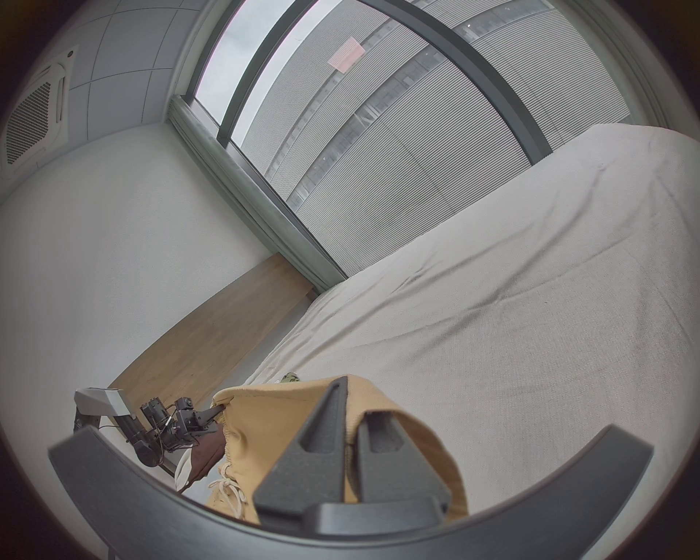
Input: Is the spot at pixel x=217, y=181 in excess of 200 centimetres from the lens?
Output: No.
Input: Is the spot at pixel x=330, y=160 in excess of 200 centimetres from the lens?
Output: No.
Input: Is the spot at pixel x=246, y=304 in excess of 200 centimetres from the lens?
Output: No.
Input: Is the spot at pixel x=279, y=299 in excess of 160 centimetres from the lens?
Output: No.
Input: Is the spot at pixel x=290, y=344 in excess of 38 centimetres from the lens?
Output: Yes.
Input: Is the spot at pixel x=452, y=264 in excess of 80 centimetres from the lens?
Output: No.
